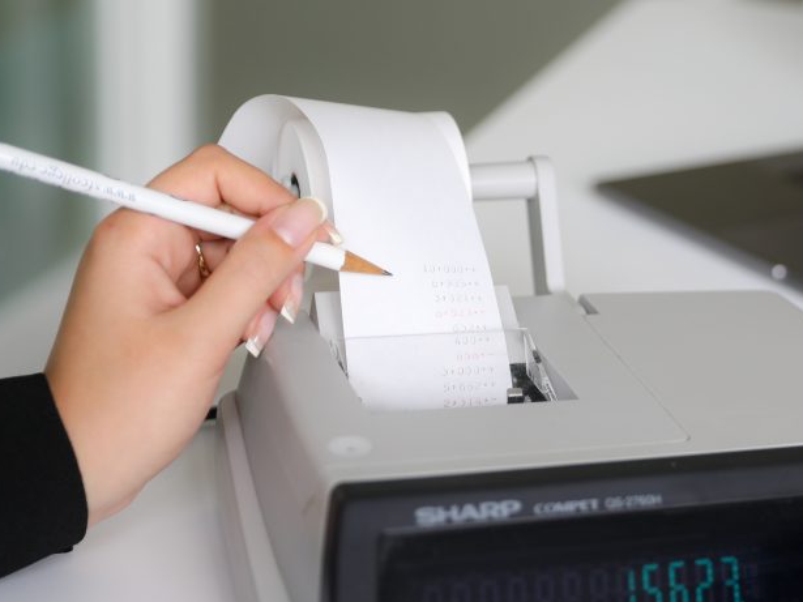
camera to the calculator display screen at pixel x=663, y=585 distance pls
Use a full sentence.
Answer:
The distance from the camera to the calculator display screen at pixel x=663, y=585 is 616 mm.
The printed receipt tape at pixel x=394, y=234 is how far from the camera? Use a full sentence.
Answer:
Looking through the camera, the printed receipt tape at pixel x=394, y=234 is about 662 mm away.
